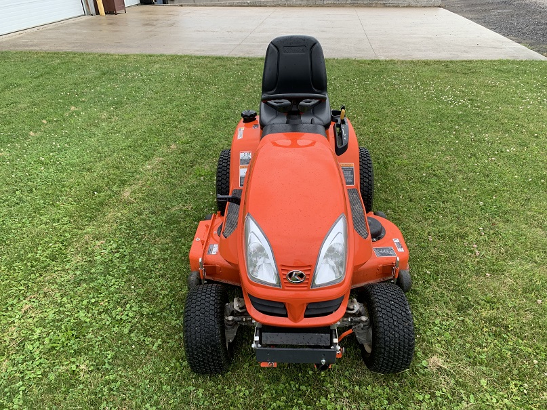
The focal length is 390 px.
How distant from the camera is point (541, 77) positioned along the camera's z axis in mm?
7750

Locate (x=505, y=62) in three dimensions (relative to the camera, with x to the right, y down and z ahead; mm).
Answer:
(5280, -3248, 8781)

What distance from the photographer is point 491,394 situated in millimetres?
2408

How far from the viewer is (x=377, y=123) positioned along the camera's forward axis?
19.4ft

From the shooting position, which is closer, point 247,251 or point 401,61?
point 247,251

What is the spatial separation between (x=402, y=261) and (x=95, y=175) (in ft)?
12.2

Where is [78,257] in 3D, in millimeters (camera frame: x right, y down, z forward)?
(-1763, 471, 3492)

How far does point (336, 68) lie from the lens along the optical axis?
848cm

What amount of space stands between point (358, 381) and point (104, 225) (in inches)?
110

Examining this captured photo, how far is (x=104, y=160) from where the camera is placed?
5.00m

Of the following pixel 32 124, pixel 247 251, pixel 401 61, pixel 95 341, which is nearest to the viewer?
pixel 247 251

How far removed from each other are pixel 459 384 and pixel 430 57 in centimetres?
877

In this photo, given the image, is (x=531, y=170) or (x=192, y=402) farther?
(x=531, y=170)

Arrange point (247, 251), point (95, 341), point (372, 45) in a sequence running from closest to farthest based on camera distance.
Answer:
point (247, 251) → point (95, 341) → point (372, 45)

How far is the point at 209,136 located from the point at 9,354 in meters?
3.66

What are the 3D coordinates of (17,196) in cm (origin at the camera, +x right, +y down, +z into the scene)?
(-284, -10, 430)

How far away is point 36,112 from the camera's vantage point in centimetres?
638

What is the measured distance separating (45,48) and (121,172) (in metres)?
7.66

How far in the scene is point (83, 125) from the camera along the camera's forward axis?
235 inches

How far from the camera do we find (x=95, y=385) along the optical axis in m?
2.49

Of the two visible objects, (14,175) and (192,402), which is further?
(14,175)

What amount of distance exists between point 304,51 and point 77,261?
2820mm

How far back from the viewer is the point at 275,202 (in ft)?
7.40
